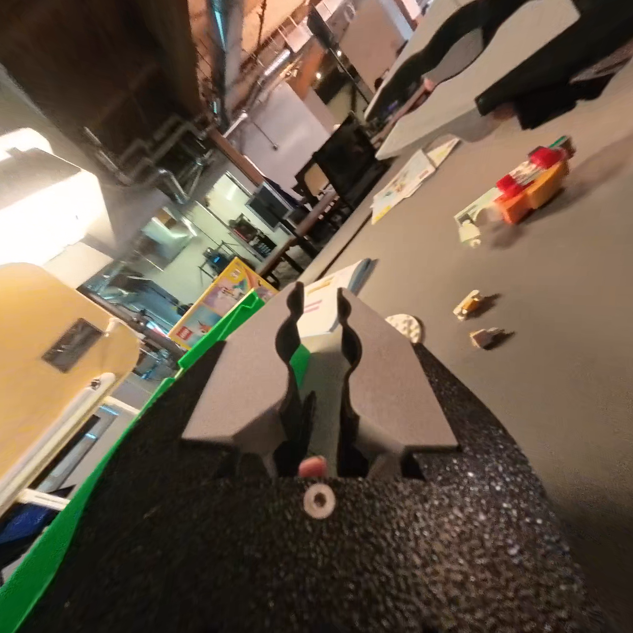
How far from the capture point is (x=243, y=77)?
15.921 feet

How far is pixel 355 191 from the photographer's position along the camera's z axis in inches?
83.60

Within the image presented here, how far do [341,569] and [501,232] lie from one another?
24.2 centimetres

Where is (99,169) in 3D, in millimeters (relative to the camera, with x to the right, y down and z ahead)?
(-2725, -1840, 3334)

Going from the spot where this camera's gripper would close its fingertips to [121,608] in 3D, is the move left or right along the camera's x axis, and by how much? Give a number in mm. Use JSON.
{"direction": "left", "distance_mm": 28}

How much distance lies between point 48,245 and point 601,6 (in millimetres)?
791

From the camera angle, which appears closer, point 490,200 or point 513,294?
point 513,294

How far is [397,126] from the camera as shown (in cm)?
16.6

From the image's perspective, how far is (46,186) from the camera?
38.6 cm

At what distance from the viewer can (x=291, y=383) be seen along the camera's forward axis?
78 millimetres

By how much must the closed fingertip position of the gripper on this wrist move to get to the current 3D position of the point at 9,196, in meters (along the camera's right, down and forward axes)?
(-0.418, -0.148, 0.210)

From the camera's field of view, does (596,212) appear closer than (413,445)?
No

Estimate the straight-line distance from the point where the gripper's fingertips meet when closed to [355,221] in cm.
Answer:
52.0

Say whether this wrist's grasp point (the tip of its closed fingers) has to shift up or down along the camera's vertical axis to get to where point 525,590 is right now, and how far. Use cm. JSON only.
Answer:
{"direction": "down", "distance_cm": 5.6}

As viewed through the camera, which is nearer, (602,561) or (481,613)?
(481,613)

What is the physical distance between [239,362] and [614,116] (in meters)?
0.316

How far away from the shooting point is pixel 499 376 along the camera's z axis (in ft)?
0.442

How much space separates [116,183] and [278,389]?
514.0 cm

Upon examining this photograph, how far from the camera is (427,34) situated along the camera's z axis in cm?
15.2

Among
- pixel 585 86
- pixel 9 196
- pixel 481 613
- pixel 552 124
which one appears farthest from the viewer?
pixel 9 196

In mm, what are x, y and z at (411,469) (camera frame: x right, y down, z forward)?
(22, 35, 61)

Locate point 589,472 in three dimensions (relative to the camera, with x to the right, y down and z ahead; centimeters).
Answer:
(9.4, 5.3, 9.1)

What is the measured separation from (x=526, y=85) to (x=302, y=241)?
2.442 metres

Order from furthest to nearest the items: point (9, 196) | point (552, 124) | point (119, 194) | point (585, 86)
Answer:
point (119, 194), point (9, 196), point (552, 124), point (585, 86)

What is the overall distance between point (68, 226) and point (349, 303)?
26.52 inches

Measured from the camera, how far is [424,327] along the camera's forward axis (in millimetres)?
202

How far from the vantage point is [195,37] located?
11.230 feet
